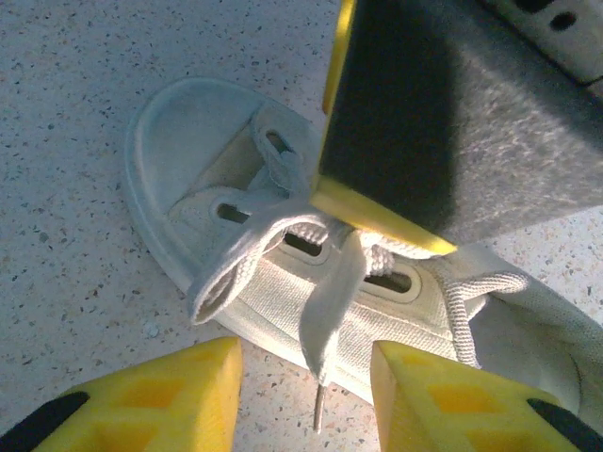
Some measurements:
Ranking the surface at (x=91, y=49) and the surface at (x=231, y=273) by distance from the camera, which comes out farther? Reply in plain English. The surface at (x=91, y=49) is the farther one.
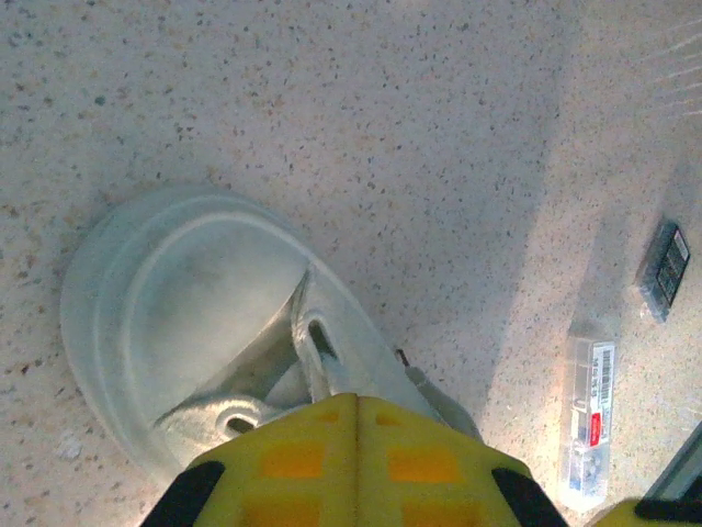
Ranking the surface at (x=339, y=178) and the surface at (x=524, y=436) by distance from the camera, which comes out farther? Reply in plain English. The surface at (x=524, y=436) is the farther one.
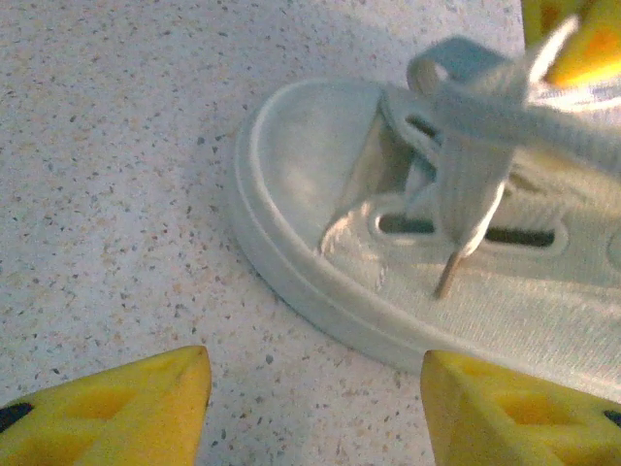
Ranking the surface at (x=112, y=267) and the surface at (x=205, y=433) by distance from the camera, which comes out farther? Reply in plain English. The surface at (x=112, y=267) is the farther one.
